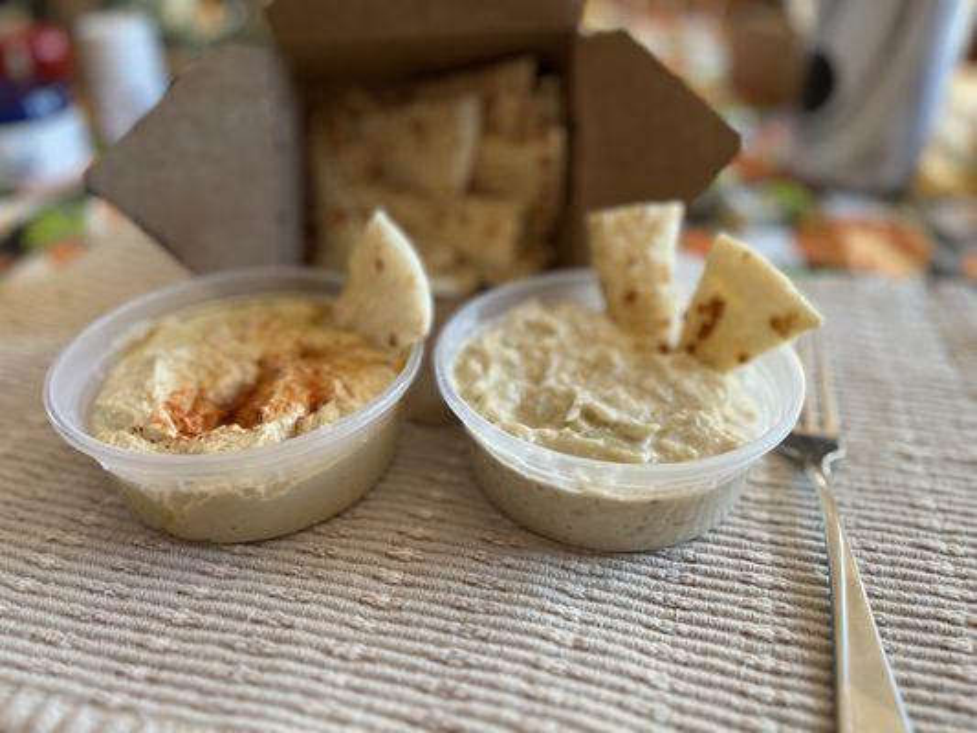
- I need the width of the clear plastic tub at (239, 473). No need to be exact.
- 11 centimeters.
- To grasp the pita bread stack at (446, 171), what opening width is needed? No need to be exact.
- 10 centimeters.
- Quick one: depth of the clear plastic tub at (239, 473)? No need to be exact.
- 31 centimeters.
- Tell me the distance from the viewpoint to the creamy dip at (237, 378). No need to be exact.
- 34 centimeters.
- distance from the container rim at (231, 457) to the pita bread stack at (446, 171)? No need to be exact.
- 16 centimeters.
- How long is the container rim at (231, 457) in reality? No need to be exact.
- 11 centimeters.
